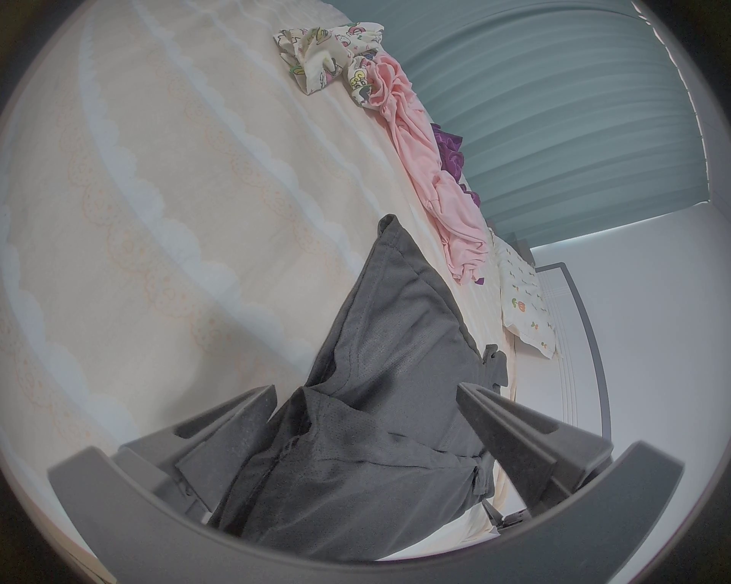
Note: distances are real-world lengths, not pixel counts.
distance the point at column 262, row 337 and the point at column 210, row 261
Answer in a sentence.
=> They're about 45 millimeters apart.
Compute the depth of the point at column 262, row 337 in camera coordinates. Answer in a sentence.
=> Its depth is about 91 millimeters.
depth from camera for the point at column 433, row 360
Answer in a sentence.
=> The depth is 201 millimeters.
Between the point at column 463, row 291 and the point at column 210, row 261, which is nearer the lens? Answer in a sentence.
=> That would be the point at column 210, row 261.
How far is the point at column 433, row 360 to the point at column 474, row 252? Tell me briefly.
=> About 206 millimeters.
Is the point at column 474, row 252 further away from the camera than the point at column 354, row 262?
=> yes
